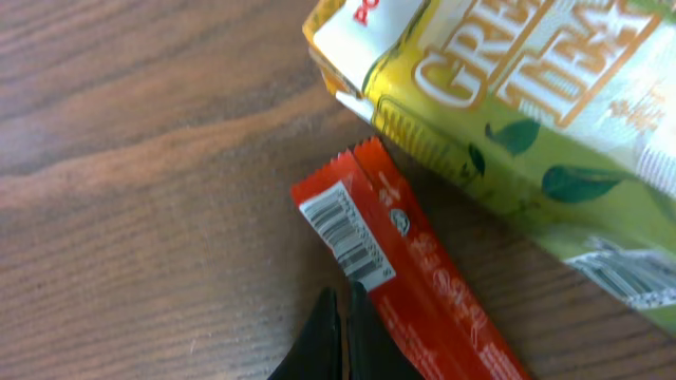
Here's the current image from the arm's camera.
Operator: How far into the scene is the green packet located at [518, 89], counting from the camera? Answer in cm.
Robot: 7.5 cm
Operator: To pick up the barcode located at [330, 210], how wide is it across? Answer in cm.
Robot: 1.3 cm
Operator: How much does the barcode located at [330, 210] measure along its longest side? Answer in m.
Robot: 0.032 m
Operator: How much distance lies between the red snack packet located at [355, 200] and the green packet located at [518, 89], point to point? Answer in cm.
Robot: 5.2 cm
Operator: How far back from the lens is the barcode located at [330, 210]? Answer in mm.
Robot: 106 mm
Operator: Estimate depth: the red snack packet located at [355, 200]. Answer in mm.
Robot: 105 mm
